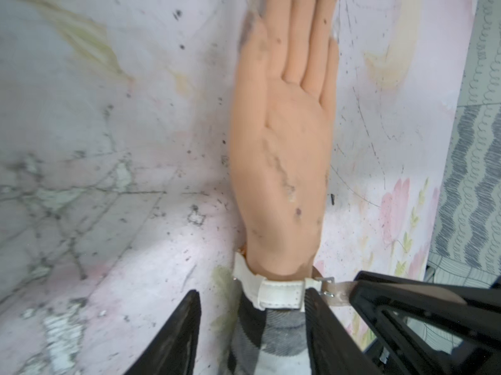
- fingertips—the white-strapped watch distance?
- 2.6 centimeters
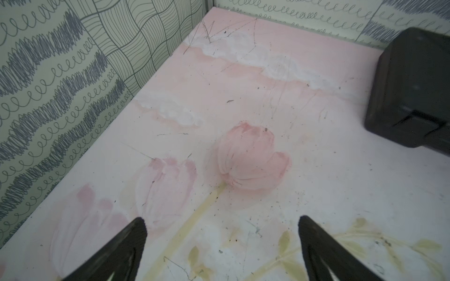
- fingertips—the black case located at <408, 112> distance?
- 27.1 centimeters
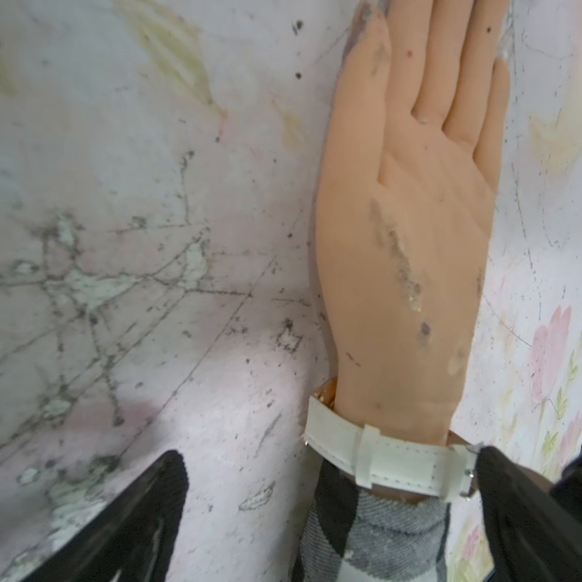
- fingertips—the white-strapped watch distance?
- 3.4 centimeters
